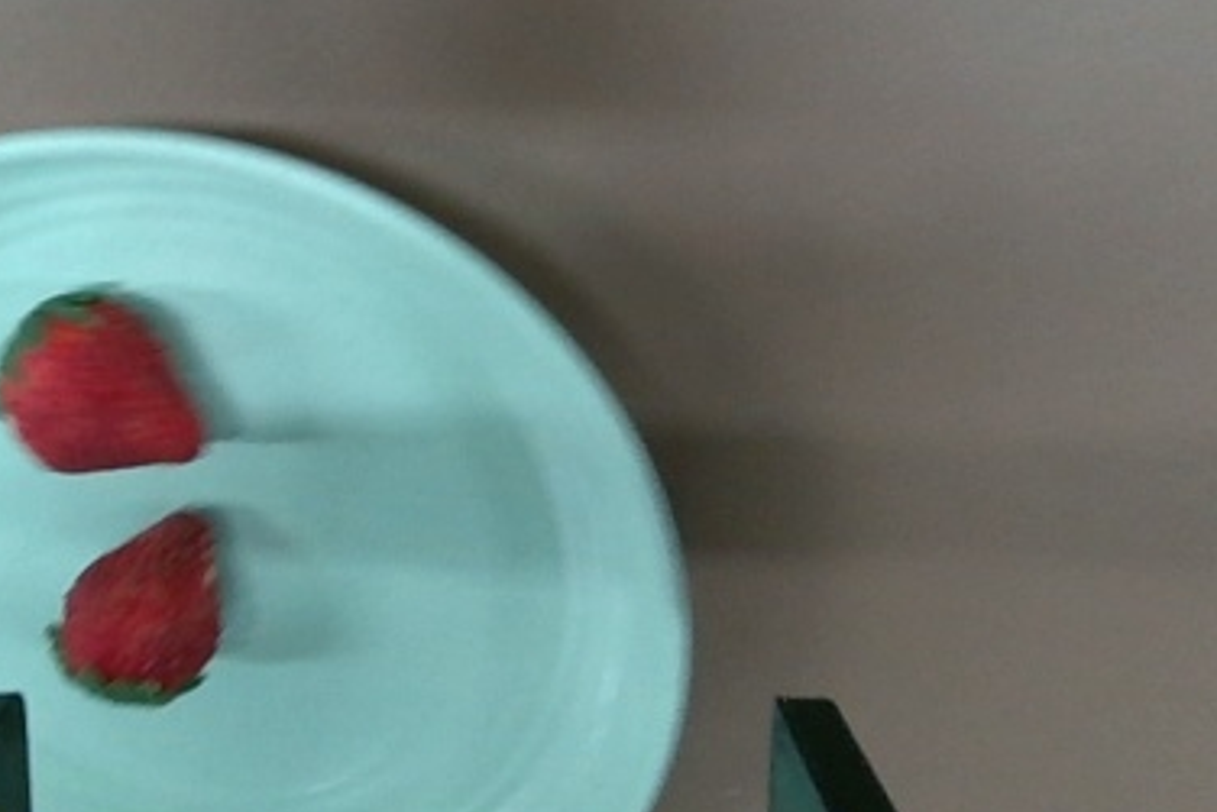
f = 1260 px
**Question:** From the camera's view, compared with the red strawberry @ (89, 389), is the pale mint-green plate @ (419, 752) right or left?
**Answer:** right

**Question:** Looking at the gripper camera image, is the red strawberry @ (89, 389) narrower than 5 centimeters? True or false?
**Answer:** true

**Question:** Which vertical direction in the frame gets the red strawberry @ (89, 389) over to the pale mint-green plate @ (419, 752)?
**Answer:** down

